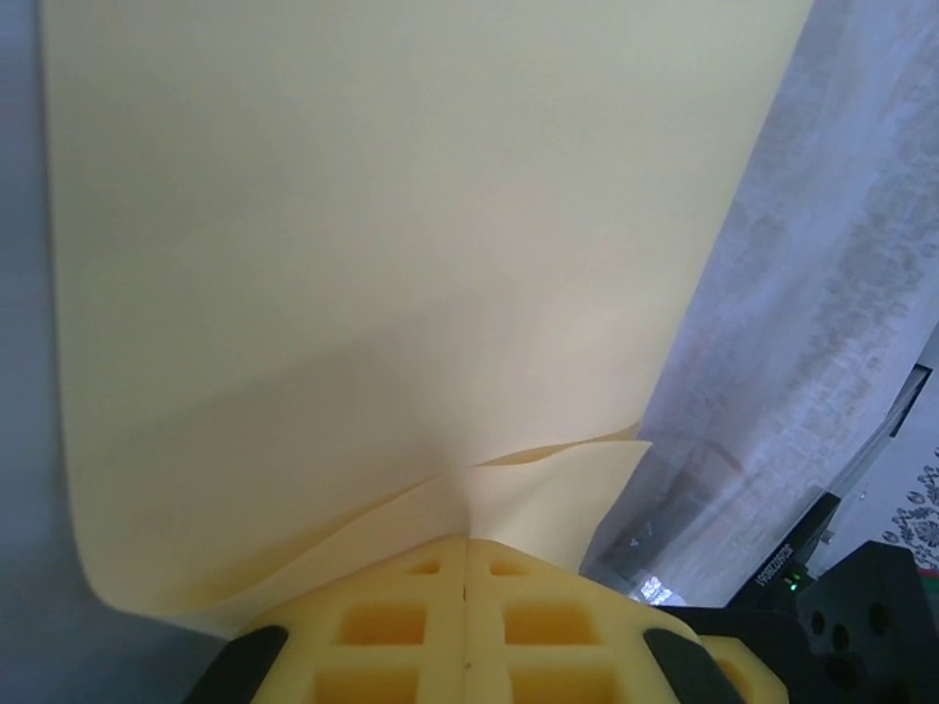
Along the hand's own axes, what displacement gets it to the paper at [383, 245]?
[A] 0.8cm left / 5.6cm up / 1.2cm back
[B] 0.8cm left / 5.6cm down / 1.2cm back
[A] 0.8cm left / 5.6cm up / 1.2cm back
